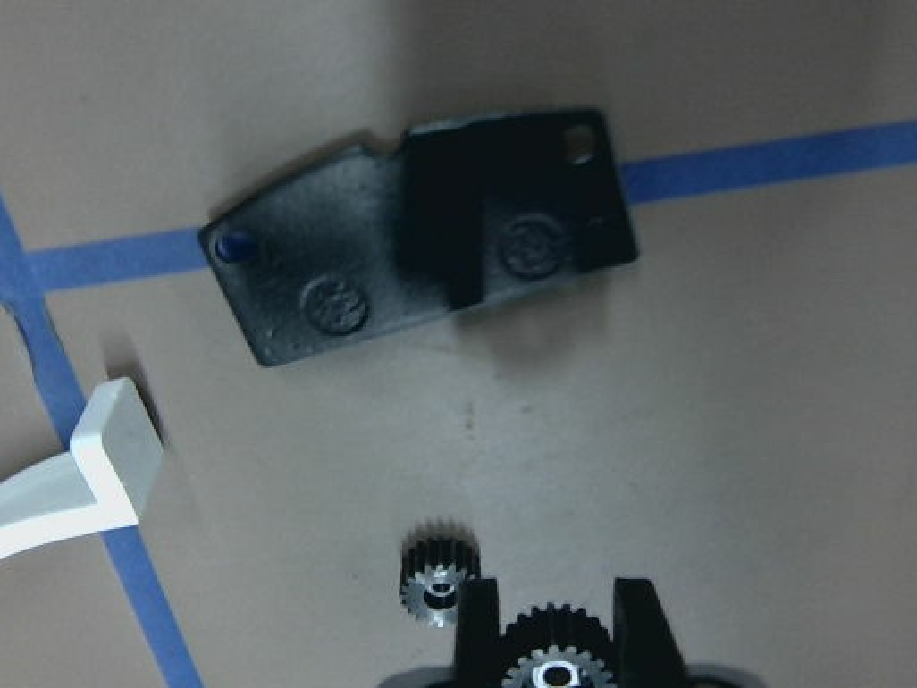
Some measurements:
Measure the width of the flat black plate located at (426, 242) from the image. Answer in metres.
0.036 m.
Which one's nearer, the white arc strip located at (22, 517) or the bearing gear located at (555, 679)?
The bearing gear.
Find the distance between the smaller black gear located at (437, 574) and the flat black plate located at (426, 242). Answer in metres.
0.086 m.
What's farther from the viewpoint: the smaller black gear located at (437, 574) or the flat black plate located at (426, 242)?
The smaller black gear.
